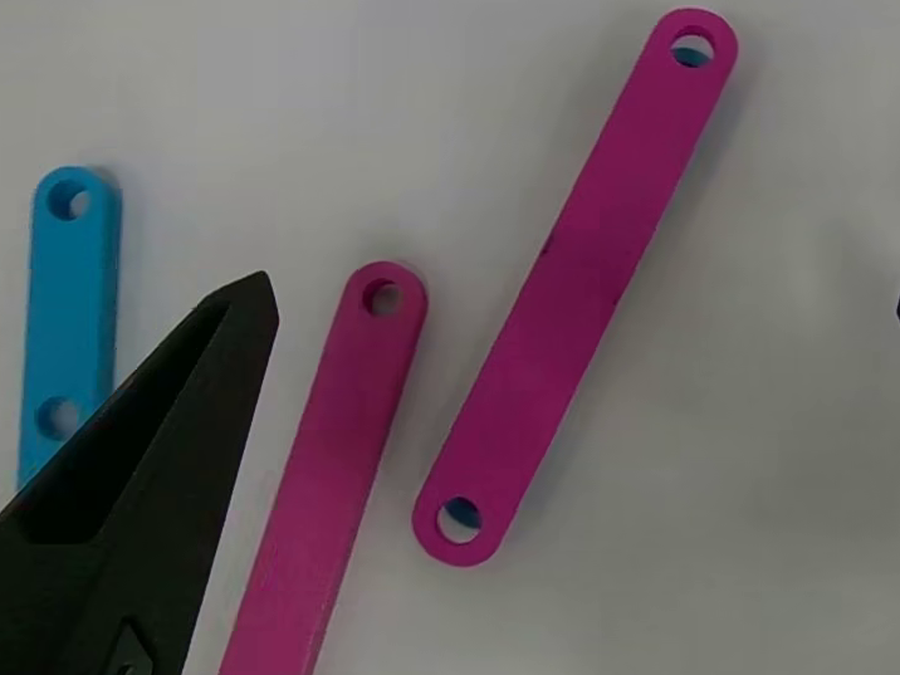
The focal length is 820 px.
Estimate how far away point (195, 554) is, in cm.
9.7
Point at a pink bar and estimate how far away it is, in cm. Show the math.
Position in the image: (314, 518)
Endpoints: (274, 504), (357, 531)
Apparent span = sqrt((357 - 274)^2 + (531 - 504)^2) = 87 px
Physical span ≈ 1.9 cm
Distance from the camera = focal length * physical span / apparent span = 820 * 1.9 / 87 = 17.9 cm
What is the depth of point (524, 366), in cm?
17.0
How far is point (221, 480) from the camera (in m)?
0.107
